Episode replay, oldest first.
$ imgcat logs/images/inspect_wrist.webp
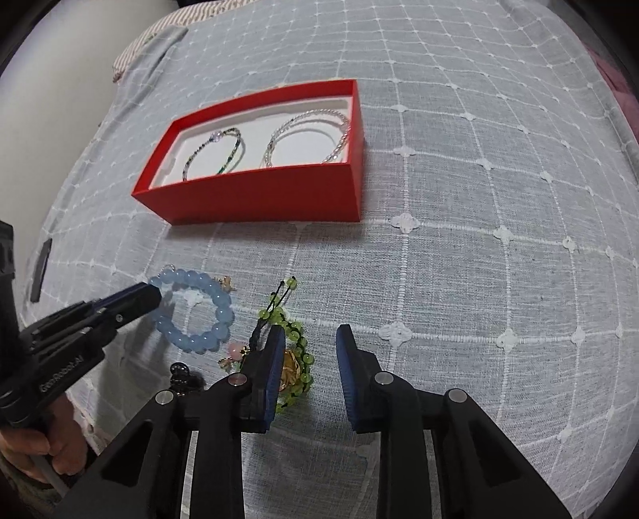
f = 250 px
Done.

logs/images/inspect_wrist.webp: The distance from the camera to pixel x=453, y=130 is 7 in.
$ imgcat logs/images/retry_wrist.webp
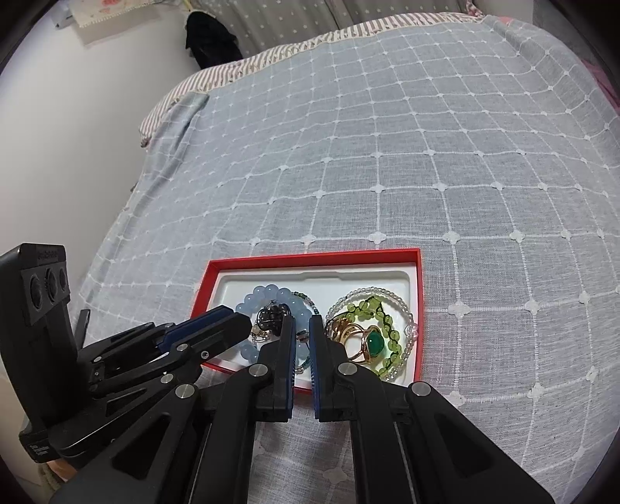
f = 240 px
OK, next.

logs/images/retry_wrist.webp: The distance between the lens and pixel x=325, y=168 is 12 in.
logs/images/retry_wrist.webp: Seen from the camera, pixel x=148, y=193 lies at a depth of 24 in.
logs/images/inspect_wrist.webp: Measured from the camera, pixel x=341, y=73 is 10 in away.
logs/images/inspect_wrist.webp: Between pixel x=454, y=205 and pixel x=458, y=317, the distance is 3 in.
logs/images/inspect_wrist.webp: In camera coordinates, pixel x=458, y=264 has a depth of 5 in.
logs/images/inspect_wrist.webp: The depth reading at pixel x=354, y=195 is 5 in.
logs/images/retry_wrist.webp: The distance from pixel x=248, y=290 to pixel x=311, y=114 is 17 in.
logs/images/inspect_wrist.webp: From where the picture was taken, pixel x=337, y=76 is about 10 in away.
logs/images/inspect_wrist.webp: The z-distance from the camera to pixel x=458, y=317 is 5 in.
